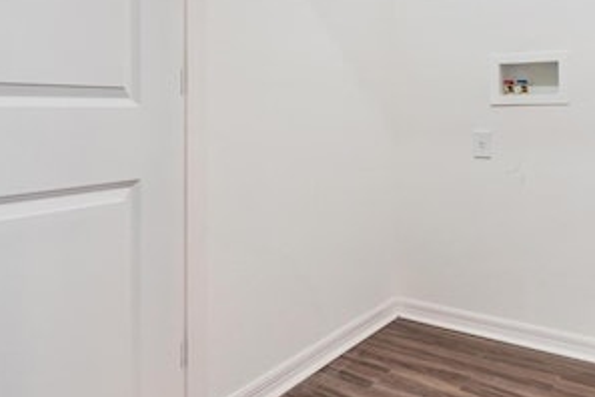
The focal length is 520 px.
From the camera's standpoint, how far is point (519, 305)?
224 centimetres

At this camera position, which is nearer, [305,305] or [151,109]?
[151,109]

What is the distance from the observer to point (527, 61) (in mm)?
2067

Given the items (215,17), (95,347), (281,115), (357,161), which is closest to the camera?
(95,347)

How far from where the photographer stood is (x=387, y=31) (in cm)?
244

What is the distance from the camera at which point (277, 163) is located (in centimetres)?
187

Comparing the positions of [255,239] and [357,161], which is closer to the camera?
[255,239]

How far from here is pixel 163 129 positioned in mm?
1314

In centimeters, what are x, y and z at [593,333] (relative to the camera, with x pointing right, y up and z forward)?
(118, -52, 207)

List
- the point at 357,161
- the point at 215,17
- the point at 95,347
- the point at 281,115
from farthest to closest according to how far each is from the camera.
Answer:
the point at 357,161, the point at 281,115, the point at 215,17, the point at 95,347

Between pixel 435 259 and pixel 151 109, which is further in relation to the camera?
pixel 435 259

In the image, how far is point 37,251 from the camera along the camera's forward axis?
1112 millimetres

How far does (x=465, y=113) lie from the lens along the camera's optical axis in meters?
2.27

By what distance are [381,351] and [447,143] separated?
94 cm

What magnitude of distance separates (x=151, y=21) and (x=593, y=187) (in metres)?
1.75

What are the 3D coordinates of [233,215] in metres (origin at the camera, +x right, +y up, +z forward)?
(-0.19, -0.04, 1.71)

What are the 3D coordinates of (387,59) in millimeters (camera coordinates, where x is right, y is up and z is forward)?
(447, 684, 2449)

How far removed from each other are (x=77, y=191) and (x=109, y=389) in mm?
453

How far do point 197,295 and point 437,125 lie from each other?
55.3 inches

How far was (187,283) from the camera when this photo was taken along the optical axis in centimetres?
146

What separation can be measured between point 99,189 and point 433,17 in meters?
1.74

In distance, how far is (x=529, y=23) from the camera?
205 centimetres

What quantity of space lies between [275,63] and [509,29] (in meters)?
1.06
